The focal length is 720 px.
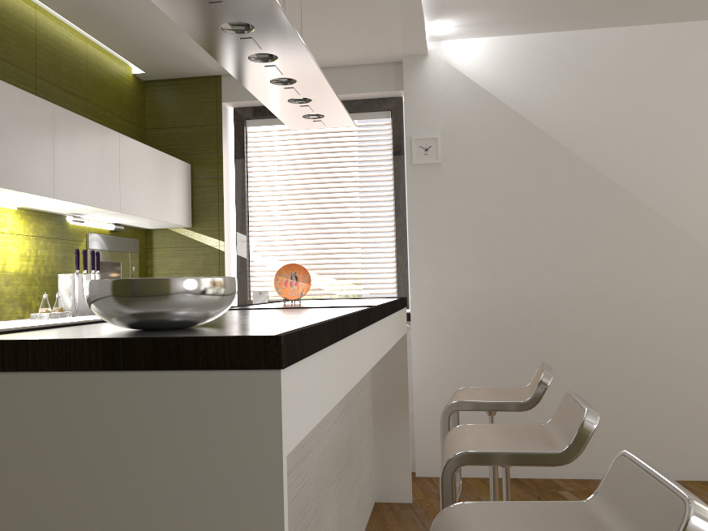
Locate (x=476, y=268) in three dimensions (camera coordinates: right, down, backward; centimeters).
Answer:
(76, 2, -451)

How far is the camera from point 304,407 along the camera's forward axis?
1307mm

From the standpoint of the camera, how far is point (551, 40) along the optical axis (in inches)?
176

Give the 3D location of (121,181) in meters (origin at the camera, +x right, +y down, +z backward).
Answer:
(-1.25, -0.45, -3.85)

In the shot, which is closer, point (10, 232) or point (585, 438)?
point (585, 438)

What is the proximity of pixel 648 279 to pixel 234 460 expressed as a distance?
3.78 meters

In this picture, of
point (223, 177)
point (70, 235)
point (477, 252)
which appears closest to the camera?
point (70, 235)

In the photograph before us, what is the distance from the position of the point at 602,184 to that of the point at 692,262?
2.30 feet

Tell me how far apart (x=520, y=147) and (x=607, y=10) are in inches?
36.0

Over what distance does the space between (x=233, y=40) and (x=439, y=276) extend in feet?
8.54

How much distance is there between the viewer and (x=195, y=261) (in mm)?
4881

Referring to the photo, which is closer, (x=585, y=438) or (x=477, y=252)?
(x=585, y=438)

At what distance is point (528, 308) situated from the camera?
14.6ft

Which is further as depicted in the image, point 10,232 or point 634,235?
point 634,235

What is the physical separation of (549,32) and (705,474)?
9.27 ft

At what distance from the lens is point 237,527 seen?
1.14 m

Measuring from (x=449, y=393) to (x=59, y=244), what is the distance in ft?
8.06

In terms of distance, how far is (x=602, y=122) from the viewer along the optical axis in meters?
4.42

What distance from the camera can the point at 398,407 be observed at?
158 inches

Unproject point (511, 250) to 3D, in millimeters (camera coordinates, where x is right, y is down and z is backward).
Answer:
(977, -96, -4484)

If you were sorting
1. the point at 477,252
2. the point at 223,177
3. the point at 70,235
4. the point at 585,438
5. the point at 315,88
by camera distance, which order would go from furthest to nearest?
the point at 223,177 → the point at 477,252 → the point at 70,235 → the point at 315,88 → the point at 585,438

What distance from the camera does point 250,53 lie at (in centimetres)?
236

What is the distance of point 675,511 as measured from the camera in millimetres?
1191
